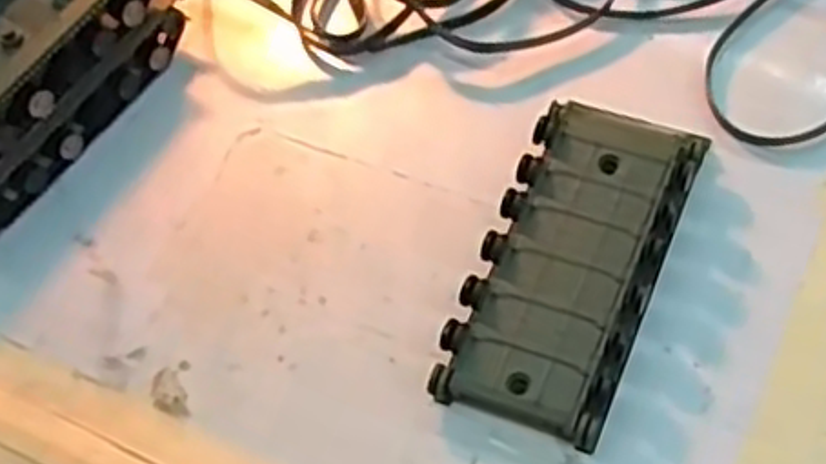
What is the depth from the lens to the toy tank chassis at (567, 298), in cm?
27.6
